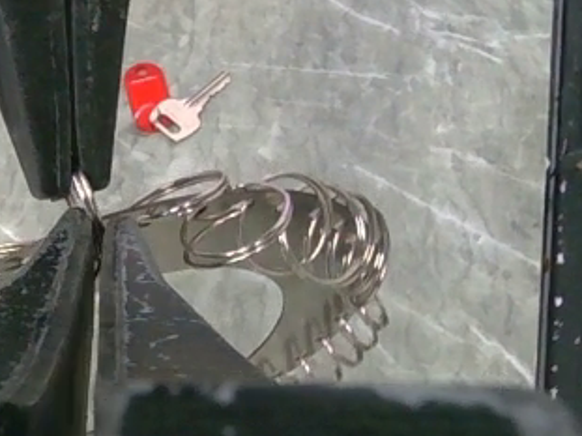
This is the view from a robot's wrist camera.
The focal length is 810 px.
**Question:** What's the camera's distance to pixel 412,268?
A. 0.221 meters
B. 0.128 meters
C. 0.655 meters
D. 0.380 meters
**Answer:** D

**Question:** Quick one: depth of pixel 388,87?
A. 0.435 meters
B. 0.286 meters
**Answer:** A

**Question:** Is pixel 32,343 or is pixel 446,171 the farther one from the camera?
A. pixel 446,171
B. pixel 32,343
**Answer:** A

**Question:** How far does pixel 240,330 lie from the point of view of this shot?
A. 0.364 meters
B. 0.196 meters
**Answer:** A

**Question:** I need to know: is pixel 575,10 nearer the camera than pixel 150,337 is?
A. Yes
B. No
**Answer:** B

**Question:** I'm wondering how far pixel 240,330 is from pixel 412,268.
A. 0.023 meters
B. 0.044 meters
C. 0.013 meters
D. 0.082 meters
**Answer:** D

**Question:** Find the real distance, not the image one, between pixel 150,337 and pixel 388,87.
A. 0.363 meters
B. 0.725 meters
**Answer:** A

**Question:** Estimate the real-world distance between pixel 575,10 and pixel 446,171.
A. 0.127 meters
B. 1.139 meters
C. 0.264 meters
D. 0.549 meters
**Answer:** A

